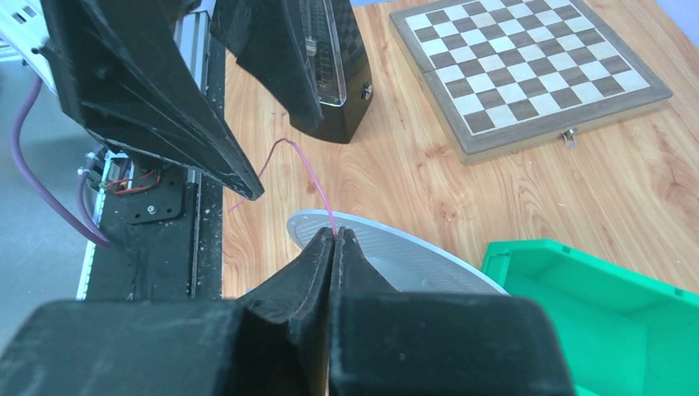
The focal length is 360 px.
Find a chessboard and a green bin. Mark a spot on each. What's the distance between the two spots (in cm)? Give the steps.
Chessboard: pixel (530, 73), depth: about 48.3 cm
Green bin: pixel (625, 317), depth: about 35.4 cm
Difference across the image: about 29.2 cm
Depth difference = 48.3 - 35.4 = 12.9 cm
Total distance = sqrt(difference across the image^2 + depth difference^2) = sqrt(29.2^2 + 12.9^2) = 31.9 cm
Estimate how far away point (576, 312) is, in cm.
36.1
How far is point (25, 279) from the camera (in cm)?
41.4
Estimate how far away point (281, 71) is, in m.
0.187
